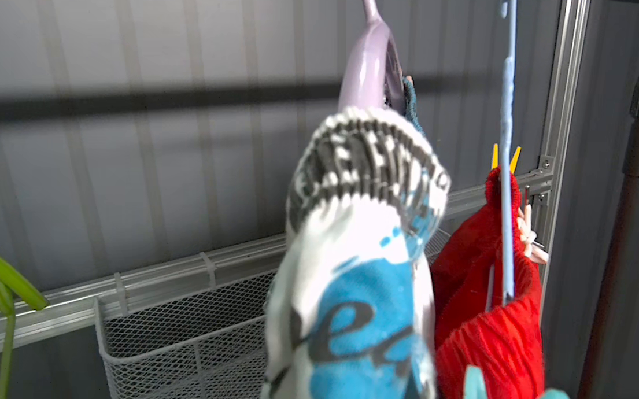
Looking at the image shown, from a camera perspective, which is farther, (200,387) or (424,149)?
(200,387)

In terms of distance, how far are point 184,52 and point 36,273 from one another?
9.11 inches

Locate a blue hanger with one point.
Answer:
[506, 113]

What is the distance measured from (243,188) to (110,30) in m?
0.182

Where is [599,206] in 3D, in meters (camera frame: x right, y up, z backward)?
(0.509, -0.013, -0.694)

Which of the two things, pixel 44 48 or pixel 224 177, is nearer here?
pixel 44 48

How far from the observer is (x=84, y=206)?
36.2cm

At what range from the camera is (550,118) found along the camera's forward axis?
28.33 inches

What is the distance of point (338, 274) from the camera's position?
77 mm

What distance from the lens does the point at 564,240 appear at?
75.6cm

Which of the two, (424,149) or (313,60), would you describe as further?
(313,60)

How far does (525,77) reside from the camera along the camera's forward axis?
2.189 feet

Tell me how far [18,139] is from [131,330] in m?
0.185

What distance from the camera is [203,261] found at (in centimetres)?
42.0

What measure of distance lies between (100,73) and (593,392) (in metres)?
0.582

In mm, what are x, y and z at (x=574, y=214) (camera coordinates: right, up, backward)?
(488, -28, -733)

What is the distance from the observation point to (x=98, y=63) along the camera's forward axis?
344 mm

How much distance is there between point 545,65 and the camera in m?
0.689
